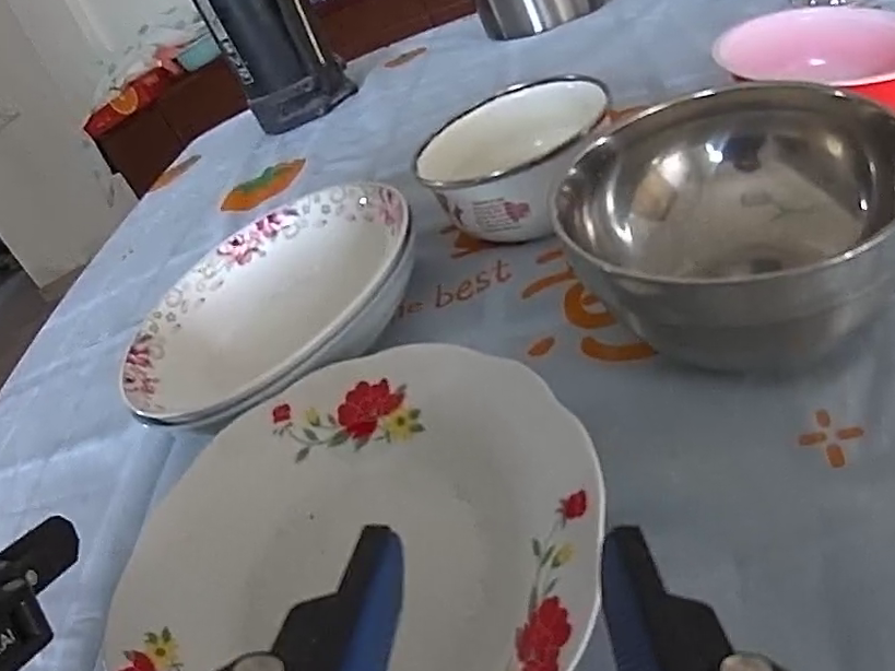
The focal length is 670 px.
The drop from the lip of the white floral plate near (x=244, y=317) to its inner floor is 3 centimetres.
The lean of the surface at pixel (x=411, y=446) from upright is 60 degrees.
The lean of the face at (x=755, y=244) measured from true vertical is 74 degrees.
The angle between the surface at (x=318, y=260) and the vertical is 67 degrees.
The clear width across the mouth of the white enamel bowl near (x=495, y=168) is 10 centimetres.
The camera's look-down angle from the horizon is 34 degrees.
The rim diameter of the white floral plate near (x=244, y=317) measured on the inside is 17 centimetres.
